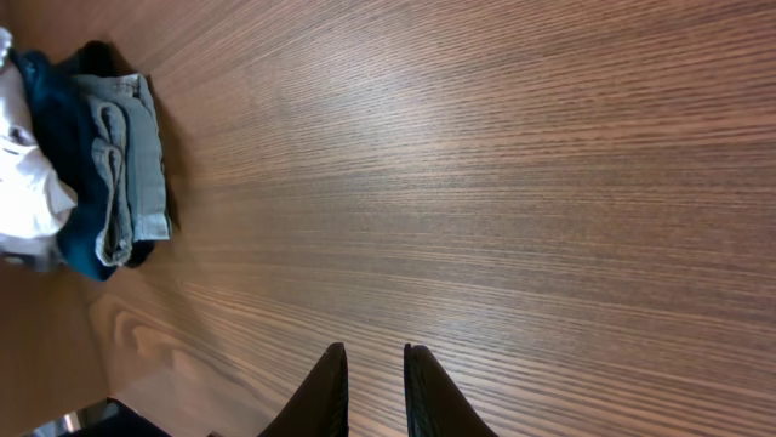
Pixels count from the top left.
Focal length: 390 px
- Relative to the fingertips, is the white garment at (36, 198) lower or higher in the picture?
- The white garment at (36, 198) is higher in the picture.
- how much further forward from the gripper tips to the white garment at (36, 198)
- Along where the gripper points, the separation between its tips and the white garment at (36, 198) is 27.9 cm.
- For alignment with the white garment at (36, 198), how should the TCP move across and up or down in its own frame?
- The alignment correction needed for the white garment at (36, 198) in the gripper frame is 34.1 cm left and 7.0 cm down.
